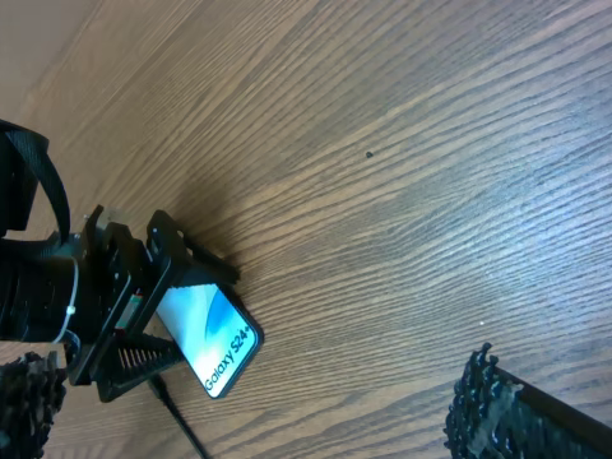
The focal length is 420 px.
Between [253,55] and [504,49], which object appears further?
[253,55]

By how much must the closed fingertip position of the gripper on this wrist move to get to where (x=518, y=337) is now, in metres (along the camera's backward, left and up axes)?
(-0.134, -0.121, -0.022)

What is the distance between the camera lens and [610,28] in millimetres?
221

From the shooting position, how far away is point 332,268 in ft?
0.954

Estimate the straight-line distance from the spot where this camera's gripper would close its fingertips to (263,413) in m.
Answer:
0.239

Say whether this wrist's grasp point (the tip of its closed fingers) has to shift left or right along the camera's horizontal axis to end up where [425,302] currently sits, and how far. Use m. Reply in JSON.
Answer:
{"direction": "right", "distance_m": 0.081}

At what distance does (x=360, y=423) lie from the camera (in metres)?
0.268

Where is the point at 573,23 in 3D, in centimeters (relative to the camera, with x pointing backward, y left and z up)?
(-23.0, -13.8, 10.8)

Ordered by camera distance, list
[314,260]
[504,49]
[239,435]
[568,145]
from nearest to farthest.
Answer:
[568,145]
[504,49]
[314,260]
[239,435]

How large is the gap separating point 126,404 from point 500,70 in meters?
0.425

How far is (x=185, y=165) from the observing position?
1.270 feet

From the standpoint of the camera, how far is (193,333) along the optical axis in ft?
1.133

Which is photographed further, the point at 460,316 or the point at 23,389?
the point at 460,316

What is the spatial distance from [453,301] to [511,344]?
35mm

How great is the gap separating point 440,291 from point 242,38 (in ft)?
0.885

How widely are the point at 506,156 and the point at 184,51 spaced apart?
0.320 metres

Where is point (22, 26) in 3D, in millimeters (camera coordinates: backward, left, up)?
(-524, 389, 280)

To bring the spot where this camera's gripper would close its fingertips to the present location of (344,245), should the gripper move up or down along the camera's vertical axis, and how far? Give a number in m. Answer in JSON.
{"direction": "up", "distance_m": 0.024}

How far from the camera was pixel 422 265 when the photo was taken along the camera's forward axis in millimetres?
258

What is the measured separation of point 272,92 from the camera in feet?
1.105

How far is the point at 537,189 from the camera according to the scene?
0.230 meters

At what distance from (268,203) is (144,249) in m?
0.103

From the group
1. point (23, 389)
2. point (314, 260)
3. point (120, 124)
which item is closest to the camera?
point (23, 389)

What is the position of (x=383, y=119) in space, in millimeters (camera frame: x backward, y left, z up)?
(-282, -51, 73)

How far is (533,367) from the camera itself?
223 mm

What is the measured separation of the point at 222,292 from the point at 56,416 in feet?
1.081
